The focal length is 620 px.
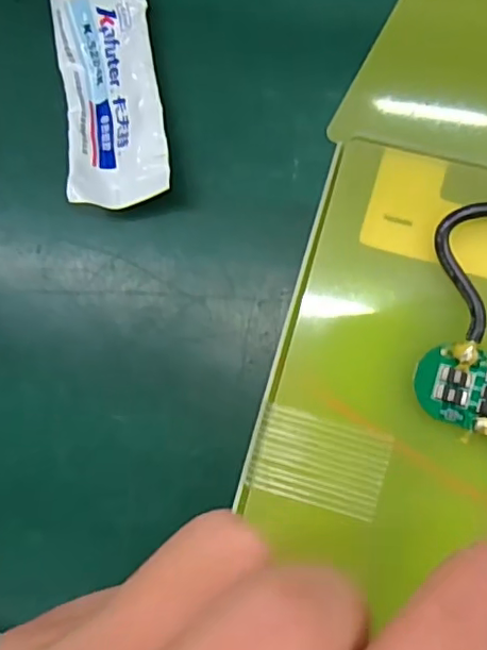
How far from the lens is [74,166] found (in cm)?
22.0

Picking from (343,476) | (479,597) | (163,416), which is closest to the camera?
(479,597)

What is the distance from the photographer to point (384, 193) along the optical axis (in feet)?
0.471

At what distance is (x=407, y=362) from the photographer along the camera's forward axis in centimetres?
14.0

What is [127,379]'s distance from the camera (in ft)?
0.750

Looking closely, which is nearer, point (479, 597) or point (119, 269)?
point (479, 597)

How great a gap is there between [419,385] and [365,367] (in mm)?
13

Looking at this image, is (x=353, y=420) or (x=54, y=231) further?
(x=54, y=231)

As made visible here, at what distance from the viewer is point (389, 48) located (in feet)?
0.716

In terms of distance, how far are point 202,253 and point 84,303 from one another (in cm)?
4.8

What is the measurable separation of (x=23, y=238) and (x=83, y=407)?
0.067 meters

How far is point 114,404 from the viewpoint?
22.9cm

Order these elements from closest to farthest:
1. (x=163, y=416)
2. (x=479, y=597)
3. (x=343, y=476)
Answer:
(x=479, y=597) → (x=343, y=476) → (x=163, y=416)

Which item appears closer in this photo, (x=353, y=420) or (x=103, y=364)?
(x=353, y=420)

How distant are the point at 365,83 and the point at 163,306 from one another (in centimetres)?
10.8

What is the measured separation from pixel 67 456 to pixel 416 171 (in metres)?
0.160

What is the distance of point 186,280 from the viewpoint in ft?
0.744

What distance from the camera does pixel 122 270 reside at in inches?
9.13

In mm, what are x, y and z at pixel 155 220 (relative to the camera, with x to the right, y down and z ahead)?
(-32, -38, 230)

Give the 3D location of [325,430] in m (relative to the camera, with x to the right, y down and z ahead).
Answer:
(0.019, 0.024, 0.142)

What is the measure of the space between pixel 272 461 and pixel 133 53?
16.3 cm

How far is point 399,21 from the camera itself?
0.218 metres

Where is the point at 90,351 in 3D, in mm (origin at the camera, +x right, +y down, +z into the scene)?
(-55, 10, 233)
